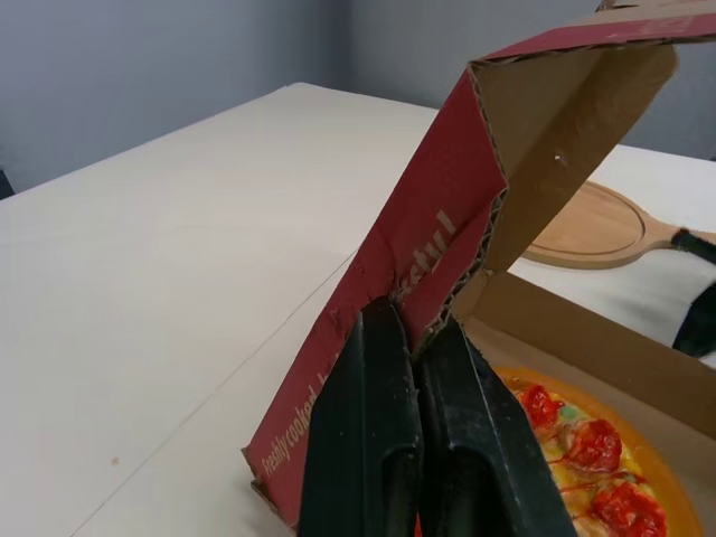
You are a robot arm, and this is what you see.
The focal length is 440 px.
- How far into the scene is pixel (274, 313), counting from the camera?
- around 14.2 in
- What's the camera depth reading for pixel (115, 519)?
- around 9.1 in
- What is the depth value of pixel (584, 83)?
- around 7.8 in
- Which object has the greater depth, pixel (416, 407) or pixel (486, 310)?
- pixel (486, 310)
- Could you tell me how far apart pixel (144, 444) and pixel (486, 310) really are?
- around 9.7 in
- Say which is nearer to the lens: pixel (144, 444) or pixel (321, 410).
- pixel (321, 410)
